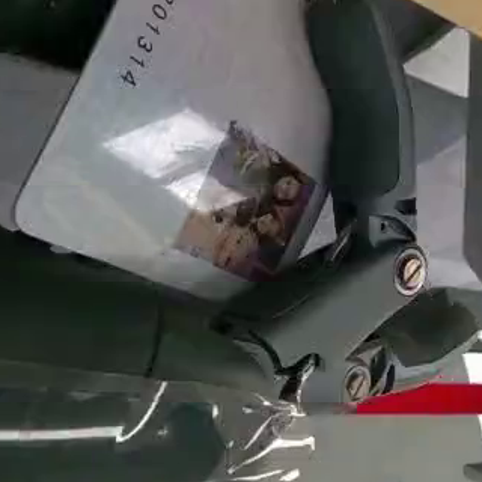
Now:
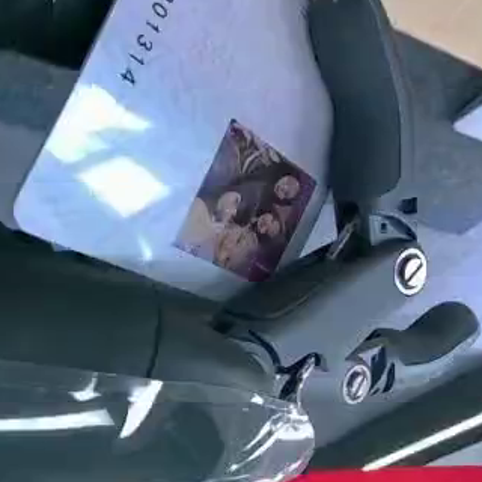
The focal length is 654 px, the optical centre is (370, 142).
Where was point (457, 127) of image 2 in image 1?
[404, 69]
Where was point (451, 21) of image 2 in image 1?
out of view
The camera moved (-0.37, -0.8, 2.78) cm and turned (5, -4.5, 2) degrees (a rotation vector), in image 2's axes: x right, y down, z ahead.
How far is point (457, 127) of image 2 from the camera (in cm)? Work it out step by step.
Same point in image 1: (404, 69)
Lens distortion: small
Corrected for the turn = (404, 69) rotated by (-5, 4.5, -2) degrees = (454, 124)
Shift in x = 454 - 457 = -3 px, too small to triangulate
Estimated depth ≈ 165.0 cm
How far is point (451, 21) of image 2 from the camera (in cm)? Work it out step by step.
Same point in image 1: out of view, so can't triangulate
Estimated depth ≈ 25.4 cm
